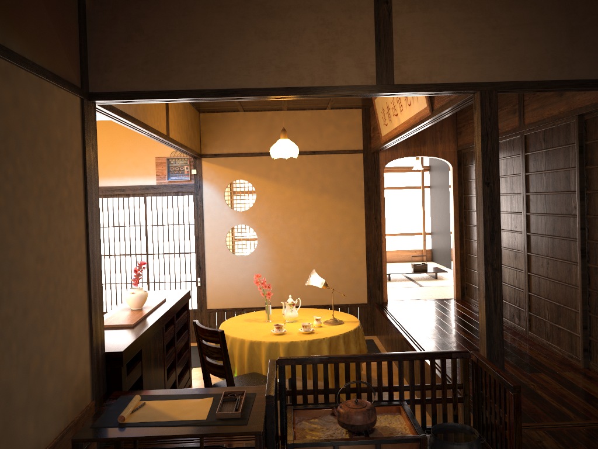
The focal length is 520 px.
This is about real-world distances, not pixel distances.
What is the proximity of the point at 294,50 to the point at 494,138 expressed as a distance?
1.27m

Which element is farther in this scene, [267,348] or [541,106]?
[541,106]

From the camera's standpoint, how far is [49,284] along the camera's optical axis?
2.43 metres

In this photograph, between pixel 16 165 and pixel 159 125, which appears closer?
pixel 16 165

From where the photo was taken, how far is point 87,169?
9.53ft

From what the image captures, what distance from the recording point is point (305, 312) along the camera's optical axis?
5.29m

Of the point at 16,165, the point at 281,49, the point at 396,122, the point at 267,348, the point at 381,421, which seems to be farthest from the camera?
the point at 396,122

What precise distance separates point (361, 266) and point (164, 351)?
3.38 m

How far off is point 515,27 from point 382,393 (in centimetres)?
225

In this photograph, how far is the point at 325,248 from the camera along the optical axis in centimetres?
690

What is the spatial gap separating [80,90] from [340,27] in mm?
1498

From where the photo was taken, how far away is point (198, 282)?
6.84 metres

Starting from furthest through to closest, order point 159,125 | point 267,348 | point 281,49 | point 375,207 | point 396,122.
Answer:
point 375,207
point 396,122
point 159,125
point 267,348
point 281,49

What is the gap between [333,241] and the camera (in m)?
6.90

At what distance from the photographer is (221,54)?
9.76 feet

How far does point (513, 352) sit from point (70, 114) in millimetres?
4002

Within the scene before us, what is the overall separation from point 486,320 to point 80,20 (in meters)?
2.87

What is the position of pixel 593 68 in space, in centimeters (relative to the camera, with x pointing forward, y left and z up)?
(302, -172, 82)

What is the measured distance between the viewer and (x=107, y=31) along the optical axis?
2.96 m

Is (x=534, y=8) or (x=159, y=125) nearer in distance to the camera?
(x=534, y=8)

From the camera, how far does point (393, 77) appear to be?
9.82ft

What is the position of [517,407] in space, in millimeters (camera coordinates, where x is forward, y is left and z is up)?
(2425, -1024, -928)

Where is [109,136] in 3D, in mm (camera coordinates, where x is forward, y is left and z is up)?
(6811, 2493, 959)
